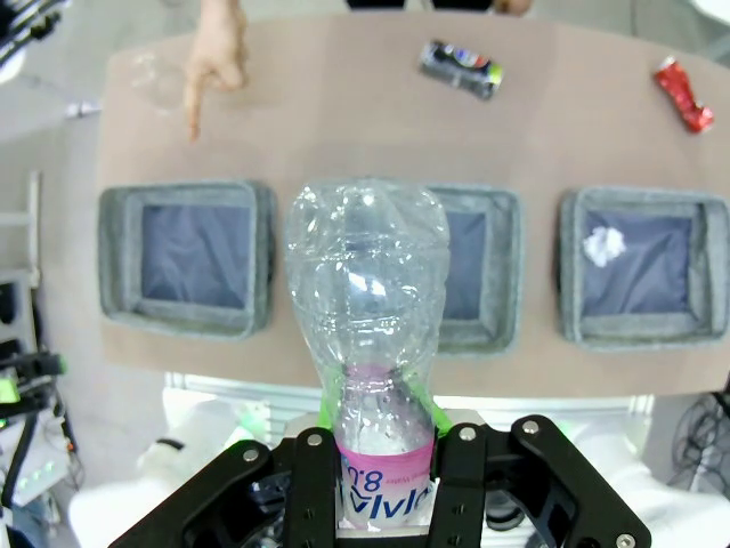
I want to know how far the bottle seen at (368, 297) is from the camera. 0.117 meters
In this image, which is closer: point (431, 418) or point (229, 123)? point (431, 418)
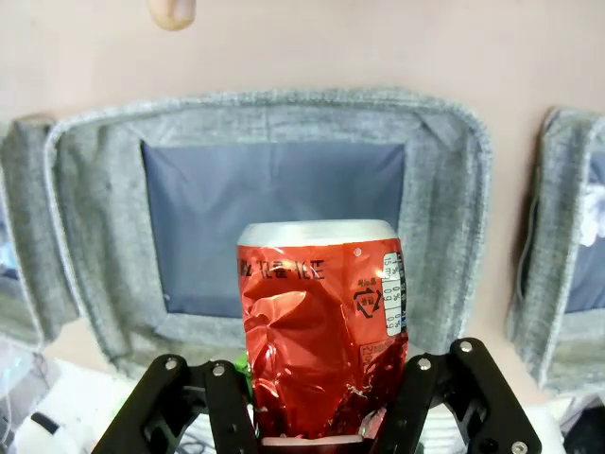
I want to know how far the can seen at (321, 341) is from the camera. 0.090 meters
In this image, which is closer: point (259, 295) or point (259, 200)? point (259, 295)
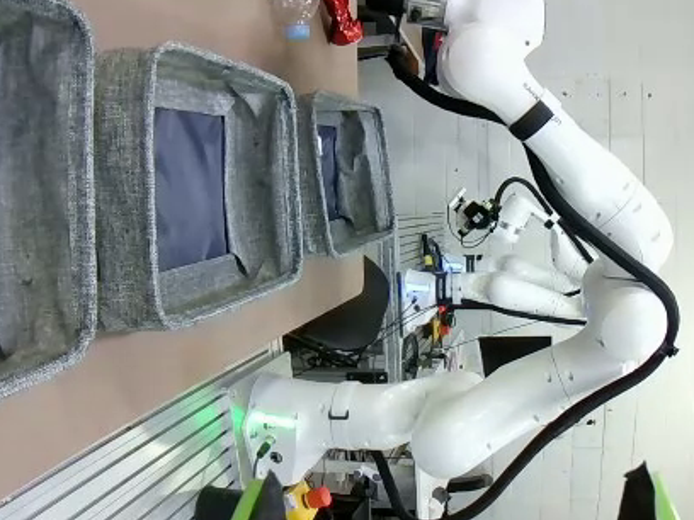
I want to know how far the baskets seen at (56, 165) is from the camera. 0.364 meters
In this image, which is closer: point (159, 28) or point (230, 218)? point (159, 28)
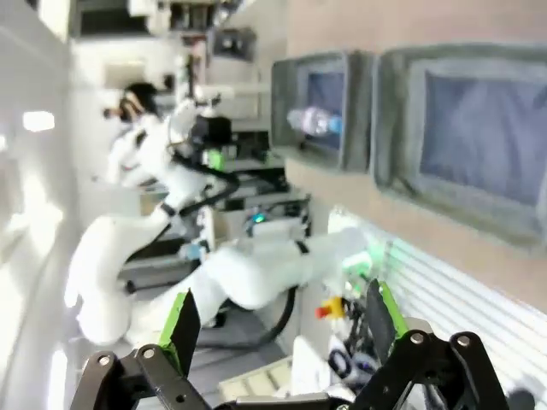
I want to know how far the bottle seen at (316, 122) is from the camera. 0.627 meters
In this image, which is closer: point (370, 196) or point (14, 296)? point (370, 196)
